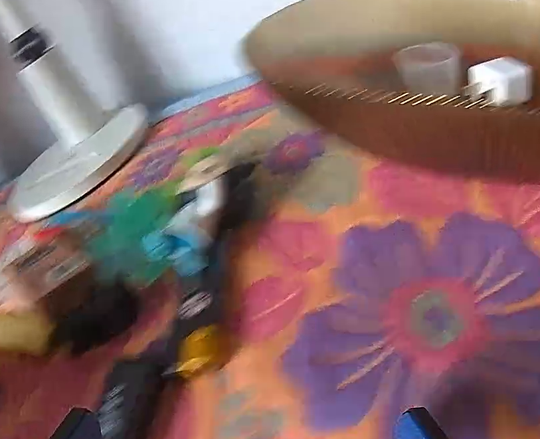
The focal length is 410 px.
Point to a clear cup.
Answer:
[427,64]

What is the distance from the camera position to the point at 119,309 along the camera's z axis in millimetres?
174

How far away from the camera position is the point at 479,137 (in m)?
0.117

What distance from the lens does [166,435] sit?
13.2cm

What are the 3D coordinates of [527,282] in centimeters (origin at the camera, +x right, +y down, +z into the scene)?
(9.8, 1.9, 13.3)

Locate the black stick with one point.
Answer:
[125, 429]

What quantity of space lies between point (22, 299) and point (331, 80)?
8.98 inches

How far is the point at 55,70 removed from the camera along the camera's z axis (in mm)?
321

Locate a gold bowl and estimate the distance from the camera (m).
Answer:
[473,130], 0.116 m

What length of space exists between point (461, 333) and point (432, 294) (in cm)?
2.0

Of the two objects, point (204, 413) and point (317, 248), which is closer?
point (204, 413)

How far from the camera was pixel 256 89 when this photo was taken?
0.336m

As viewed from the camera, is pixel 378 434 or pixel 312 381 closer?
pixel 378 434

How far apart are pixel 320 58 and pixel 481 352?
220 millimetres

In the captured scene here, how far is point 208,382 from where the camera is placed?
5.69 inches

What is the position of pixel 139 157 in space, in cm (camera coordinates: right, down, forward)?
(-10.3, -5.3, 31.7)

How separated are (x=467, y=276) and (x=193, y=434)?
4.67 inches

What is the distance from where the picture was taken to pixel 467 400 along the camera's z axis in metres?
0.109

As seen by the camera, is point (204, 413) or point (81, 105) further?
point (81, 105)

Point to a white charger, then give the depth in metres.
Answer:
(500, 80), 0.178 metres

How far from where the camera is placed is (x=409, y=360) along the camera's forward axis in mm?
127
